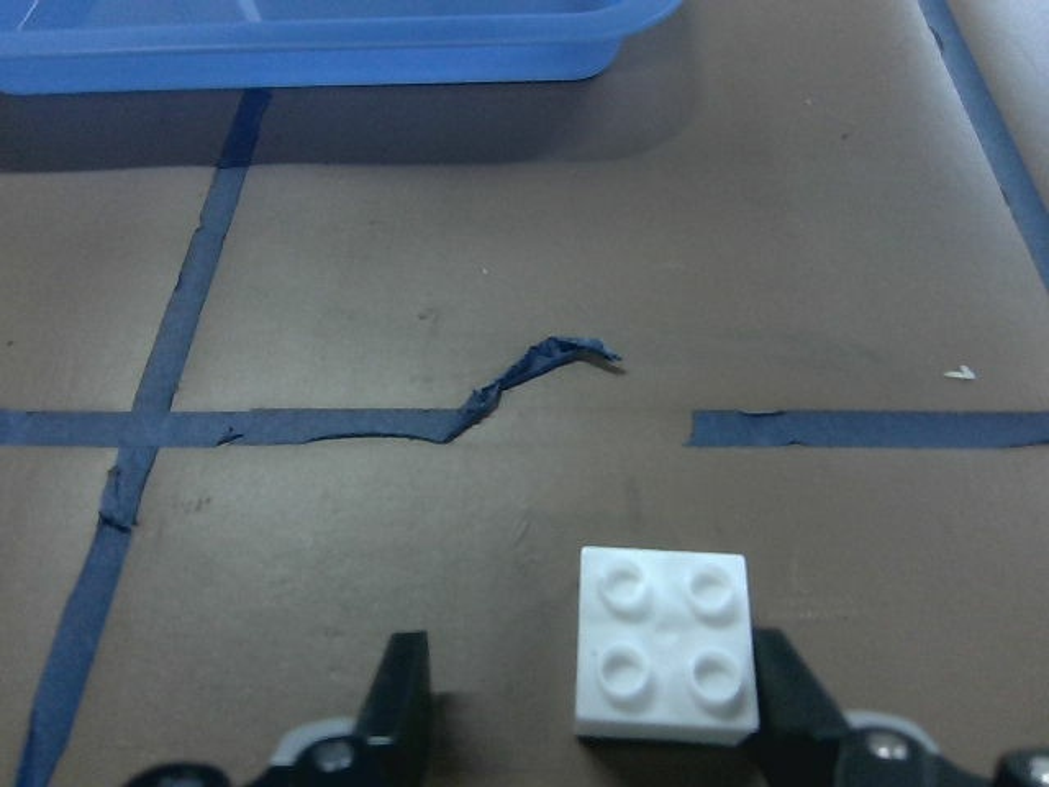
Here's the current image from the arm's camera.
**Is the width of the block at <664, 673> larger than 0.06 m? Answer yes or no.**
No.

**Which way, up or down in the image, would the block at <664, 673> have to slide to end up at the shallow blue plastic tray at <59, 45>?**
Up.

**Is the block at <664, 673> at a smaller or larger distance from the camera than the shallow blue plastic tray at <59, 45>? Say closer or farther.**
Closer.

